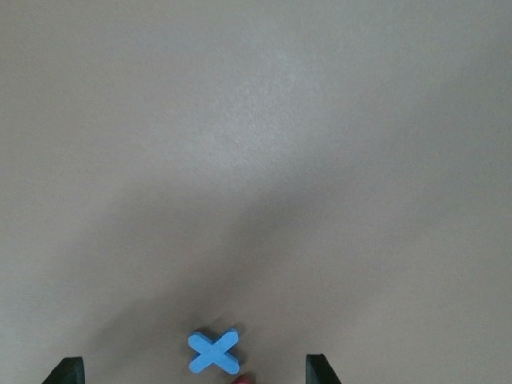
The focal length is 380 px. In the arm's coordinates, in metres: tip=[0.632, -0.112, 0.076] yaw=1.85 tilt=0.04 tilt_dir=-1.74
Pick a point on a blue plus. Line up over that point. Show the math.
Blue plus: at (213, 353)
Going straight down, the gripper lands at: (206, 303)
Offset right in the image ≈ 0.004 m
Offset up in the image ≈ -0.030 m
Image right, in the arm's axes = (cos(yaw), sin(yaw)) = (cos(1.85), sin(1.85)) = (-0.276, 0.961)
Image up, in the arm's axes = (-sin(yaw), cos(yaw)) = (-0.961, -0.276)
Move = offset right × image right + offset up × image up = 0.004 × (-0.276, 0.961) + (-0.030) × (-0.961, -0.276) = (0.028, 0.012) m
New position = tip + move = (0.632, -0.112) + (0.028, 0.012) = (0.660, -0.100) m
Distance to move = √(0.028² + 0.012²) = 0.030 m
Lined up before moving (within 0.02 m)? 0.030 ≥ 0.02, so no
